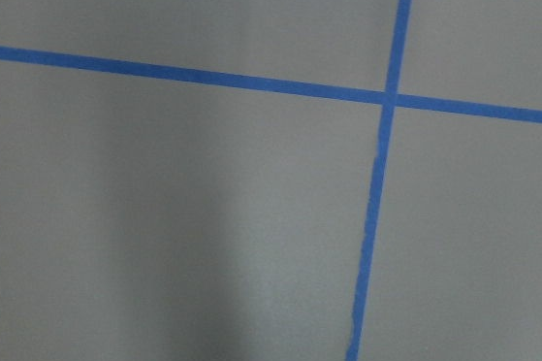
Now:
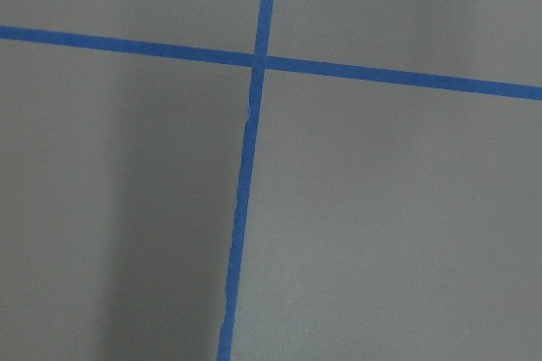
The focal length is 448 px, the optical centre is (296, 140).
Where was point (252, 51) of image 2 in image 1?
[383, 89]
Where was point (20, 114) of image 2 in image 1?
[148, 151]
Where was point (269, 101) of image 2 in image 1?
[397, 137]
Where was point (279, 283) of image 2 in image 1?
[402, 307]
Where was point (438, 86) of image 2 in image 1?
out of view
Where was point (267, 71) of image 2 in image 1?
[396, 108]
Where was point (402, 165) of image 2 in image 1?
[519, 197]
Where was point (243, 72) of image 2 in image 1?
[373, 109]
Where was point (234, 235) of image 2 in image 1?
[361, 264]
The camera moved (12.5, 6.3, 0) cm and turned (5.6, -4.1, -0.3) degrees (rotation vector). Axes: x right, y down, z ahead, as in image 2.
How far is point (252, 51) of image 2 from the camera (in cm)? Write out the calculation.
Match in image 1: (383, 89)
Lens distortion: small
Corrected for the turn = (383, 89) rotated by (-5.6, 4.1, 0.3) degrees = (416, 133)
Parallax in x = 416 − 252 = 164 px
Pixels from centre = 416 − 296 = 120 px
Depth = (focal length × move right − pixels from centre × move ahead) ÷ parallax = (448 × 12.5 − 120 × 0) ÷ 164 = (5600 − 0) ÷ 164 = 5600 ÷ 164 = 34.1 cm
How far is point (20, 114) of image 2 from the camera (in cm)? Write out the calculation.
Match in image 1: (148, 151)
Lens distortion: small
Corrected for the turn = (148, 151) rotated by (-5.6, 4.1, 0.3) degrees = (182, 194)
Parallax in x = 182 − 20 = 162 px
Pixels from centre = 182 − 296 = -114 px
Depth = (focal length × move right − pixels from centre × move ahead) ÷ parallax = (448 × 12.5 − (-114) × 0) ÷ 162 = (5600 − 0) ÷ 162 = 5600 ÷ 162 = 34.6 cm
